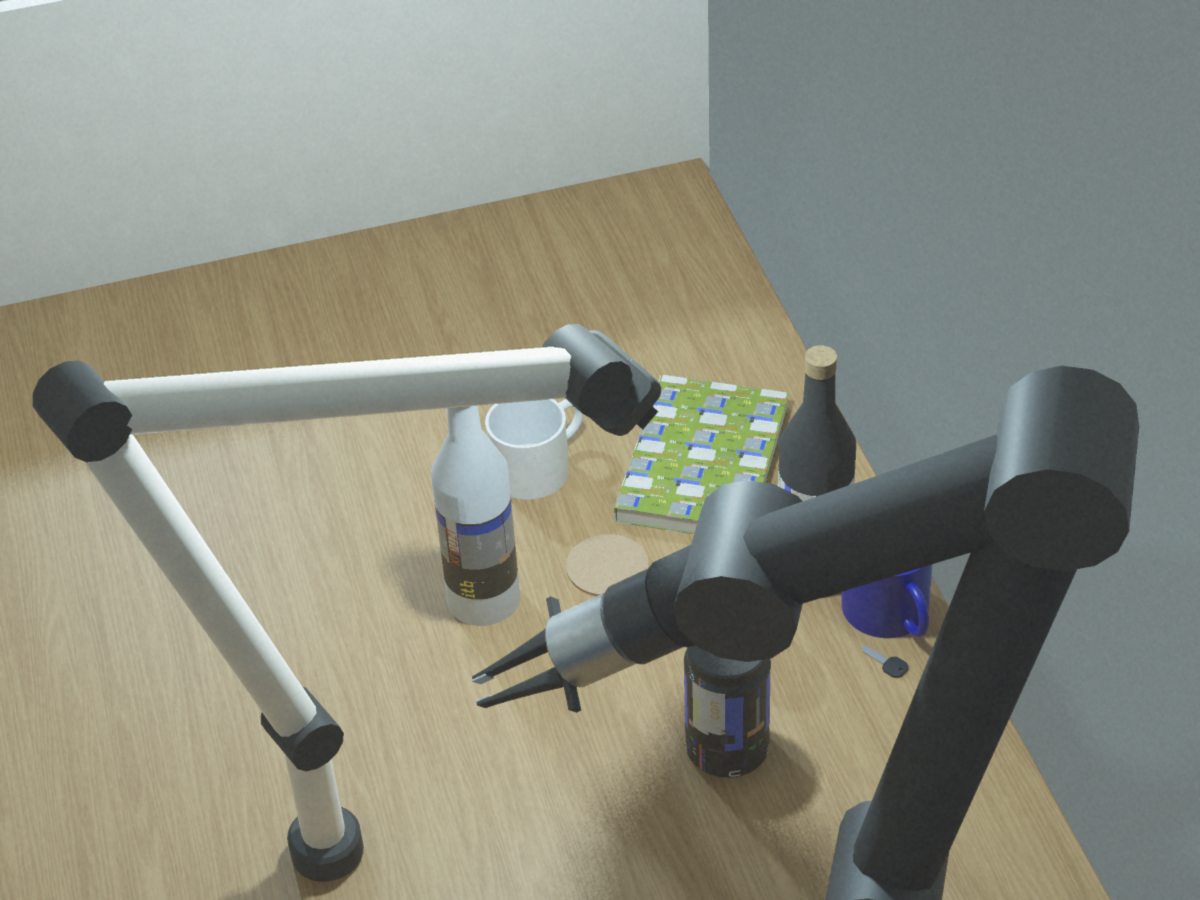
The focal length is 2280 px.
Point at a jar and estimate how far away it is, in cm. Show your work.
Position in the image: (726, 713)
Opposite edges: (685, 712), (769, 712)
Apparent size = 769 - 685 = 84 px
Real size ~ 7.9 cm
Distance from the camera = focal length * real size / apparent size = 2280 * 7.9 / 84 = 214.4 cm
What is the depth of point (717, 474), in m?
2.453
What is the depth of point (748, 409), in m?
2.524
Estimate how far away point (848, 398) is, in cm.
352.0
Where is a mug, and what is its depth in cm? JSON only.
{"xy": [533, 444], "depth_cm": 252.5}
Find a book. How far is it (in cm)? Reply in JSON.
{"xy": [698, 450], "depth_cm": 248.1}
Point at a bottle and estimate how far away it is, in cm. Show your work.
Position in the image: (475, 523)
Opposite edges: (437, 519), (511, 512)
Apparent size = sqrt((511 - 437)**2 + (519 - 512)**2) = 74 px
Real size ~ 7.3 cm
Distance from the camera = focal length * real size / apparent size = 2280 * 7.3 / 74 = 224.9 cm
